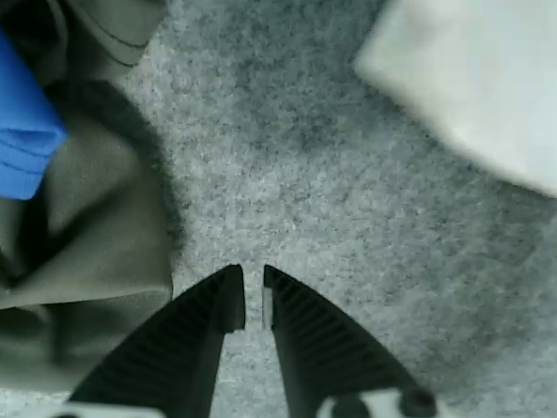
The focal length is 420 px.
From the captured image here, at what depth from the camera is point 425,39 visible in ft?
0.44

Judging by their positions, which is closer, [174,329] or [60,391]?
[174,329]

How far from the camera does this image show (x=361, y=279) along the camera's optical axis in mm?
184

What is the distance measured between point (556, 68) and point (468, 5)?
4.0 centimetres

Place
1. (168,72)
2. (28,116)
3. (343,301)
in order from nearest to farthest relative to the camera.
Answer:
1. (28,116)
2. (168,72)
3. (343,301)

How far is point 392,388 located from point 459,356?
156 millimetres

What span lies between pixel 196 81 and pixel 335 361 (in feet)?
0.30

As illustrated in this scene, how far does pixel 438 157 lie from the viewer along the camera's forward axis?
15.7 centimetres

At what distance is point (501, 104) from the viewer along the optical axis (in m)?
0.15

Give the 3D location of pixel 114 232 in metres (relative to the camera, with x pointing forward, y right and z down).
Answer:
(0.132, -0.052, 0.007)

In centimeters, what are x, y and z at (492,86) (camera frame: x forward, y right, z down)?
(14.5, 7.2, -4.1)

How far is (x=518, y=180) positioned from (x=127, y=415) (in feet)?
0.51

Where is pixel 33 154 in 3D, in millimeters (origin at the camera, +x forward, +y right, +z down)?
(97, -56, -13)

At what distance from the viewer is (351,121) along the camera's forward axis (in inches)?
5.77

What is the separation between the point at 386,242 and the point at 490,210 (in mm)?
42

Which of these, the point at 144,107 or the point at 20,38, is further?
the point at 144,107

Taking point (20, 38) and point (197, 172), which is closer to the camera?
point (20, 38)

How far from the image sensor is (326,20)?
129 mm

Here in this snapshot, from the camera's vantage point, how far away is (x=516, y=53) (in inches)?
5.49

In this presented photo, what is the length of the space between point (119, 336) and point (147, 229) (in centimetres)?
4.4

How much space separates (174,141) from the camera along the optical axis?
0.14 meters

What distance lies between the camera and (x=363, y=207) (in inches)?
6.49

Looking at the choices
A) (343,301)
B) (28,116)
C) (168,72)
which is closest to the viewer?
(28,116)
